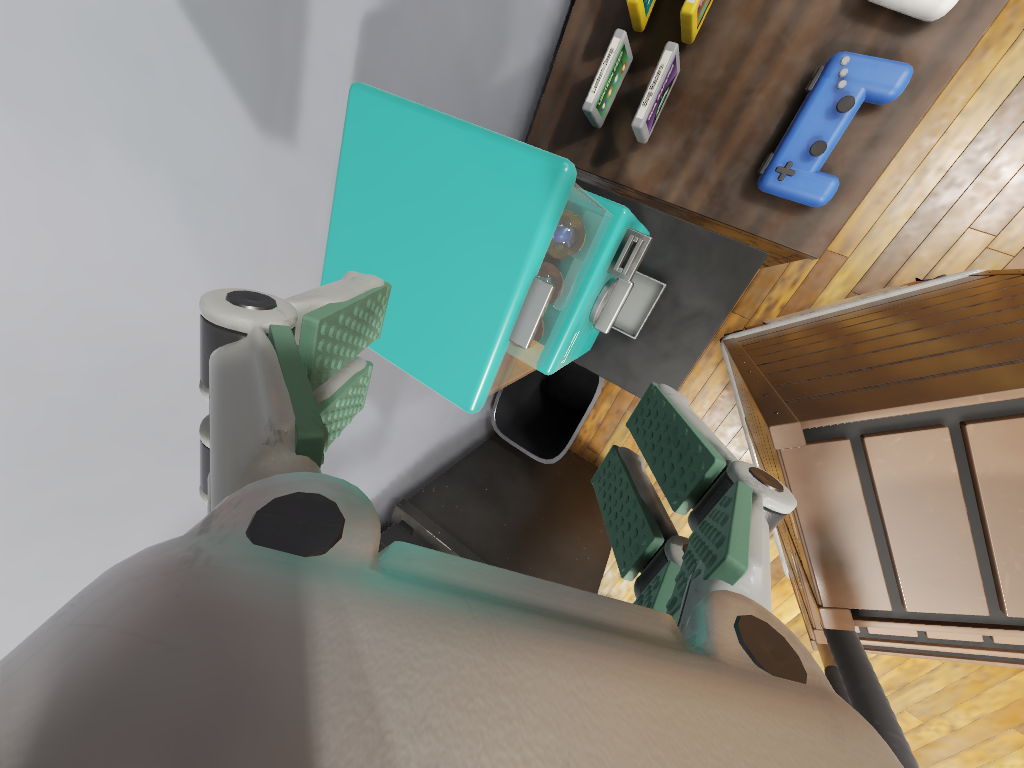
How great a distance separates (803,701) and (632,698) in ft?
0.071

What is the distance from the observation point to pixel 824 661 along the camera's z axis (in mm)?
807

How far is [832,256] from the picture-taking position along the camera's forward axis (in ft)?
3.219

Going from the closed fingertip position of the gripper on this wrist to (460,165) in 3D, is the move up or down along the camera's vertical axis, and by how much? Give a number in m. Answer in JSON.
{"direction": "up", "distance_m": 0.152}

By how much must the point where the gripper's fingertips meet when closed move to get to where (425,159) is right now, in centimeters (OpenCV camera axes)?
(-5.7, -16.2, 11.9)

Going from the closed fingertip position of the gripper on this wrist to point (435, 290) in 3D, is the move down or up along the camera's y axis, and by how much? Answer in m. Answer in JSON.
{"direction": "up", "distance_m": 0.077}

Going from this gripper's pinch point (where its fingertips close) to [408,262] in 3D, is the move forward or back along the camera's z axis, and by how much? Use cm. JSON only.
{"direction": "forward", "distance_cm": 14.6}

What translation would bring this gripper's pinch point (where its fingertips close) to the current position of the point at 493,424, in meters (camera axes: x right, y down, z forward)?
(-0.057, 0.125, 1.036)

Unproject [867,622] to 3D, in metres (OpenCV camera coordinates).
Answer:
(0.404, 0.271, 0.408)

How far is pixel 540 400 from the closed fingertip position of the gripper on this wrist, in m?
1.277

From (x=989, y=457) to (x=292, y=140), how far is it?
27.36 inches

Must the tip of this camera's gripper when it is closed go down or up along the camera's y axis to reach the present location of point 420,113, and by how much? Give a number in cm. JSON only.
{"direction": "up", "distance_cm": 18.9}

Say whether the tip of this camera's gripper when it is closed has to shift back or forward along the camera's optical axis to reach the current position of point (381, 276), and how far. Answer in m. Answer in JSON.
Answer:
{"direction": "forward", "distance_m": 0.161}

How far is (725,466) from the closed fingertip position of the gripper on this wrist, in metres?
0.070

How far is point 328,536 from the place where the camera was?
0.115ft

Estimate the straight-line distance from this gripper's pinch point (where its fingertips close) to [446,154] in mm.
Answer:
200

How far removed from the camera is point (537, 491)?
1167 millimetres

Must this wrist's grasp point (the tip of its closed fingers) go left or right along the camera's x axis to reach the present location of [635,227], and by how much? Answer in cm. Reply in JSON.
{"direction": "right", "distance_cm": 14.5}

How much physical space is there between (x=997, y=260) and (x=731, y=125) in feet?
3.119

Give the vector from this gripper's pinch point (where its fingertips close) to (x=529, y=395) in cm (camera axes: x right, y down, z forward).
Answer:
(6.9, 3.6, 121.9)
